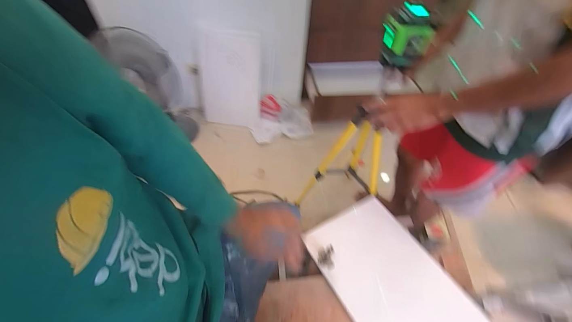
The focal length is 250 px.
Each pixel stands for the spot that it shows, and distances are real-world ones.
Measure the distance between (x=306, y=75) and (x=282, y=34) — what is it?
0.354m

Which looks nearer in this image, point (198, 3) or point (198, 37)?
point (198, 3)

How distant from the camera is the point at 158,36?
137.1 centimetres

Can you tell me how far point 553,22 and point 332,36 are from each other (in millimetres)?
1233

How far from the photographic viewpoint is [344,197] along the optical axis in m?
1.169

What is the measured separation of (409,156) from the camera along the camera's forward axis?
94.9 centimetres

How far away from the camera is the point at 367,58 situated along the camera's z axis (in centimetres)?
168.0

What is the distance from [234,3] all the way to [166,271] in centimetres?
122.9

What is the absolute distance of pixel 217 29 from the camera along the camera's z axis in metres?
1.313

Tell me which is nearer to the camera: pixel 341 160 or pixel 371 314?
pixel 371 314

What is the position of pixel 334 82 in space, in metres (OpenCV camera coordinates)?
(0.354, -0.573, 1.864)

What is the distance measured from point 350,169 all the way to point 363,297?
0.454 m

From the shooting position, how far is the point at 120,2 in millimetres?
1251

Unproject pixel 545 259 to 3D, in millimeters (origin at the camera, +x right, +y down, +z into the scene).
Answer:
(1114, 424, 1092)

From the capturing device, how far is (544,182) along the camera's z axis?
4.536 feet

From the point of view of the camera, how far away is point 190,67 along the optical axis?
1493 mm

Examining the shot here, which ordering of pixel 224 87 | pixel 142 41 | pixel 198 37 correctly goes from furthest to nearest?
1. pixel 224 87
2. pixel 198 37
3. pixel 142 41

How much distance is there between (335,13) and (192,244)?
1.400 m

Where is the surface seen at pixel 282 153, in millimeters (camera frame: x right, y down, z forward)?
(-23, -47, 1530)

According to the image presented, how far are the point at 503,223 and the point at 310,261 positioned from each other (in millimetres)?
1058

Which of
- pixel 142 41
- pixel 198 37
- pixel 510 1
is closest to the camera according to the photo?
pixel 510 1

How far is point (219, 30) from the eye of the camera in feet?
4.326

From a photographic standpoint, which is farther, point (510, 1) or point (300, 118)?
point (300, 118)
